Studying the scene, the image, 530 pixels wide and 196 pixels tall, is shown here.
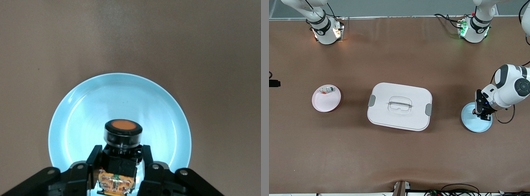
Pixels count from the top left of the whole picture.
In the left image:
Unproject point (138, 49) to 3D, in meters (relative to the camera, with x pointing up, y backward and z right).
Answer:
(0.068, -0.215, 0.010)

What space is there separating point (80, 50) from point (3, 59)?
0.370ft

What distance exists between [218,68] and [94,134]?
19.2 cm

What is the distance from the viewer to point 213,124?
218 mm

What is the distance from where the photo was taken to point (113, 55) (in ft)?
0.71

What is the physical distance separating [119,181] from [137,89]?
116 millimetres

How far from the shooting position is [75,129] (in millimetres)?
219

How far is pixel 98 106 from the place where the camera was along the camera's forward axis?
8.52 inches

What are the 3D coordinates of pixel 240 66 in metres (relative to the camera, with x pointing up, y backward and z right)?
(0.045, -0.211, 0.146)

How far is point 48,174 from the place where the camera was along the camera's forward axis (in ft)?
0.34

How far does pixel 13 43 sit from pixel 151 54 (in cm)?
19.5

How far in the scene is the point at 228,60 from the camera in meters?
0.21

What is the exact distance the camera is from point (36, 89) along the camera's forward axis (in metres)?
0.23

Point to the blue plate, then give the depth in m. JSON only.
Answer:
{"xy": [82, 106], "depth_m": 0.216}

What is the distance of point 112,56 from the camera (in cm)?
21.7
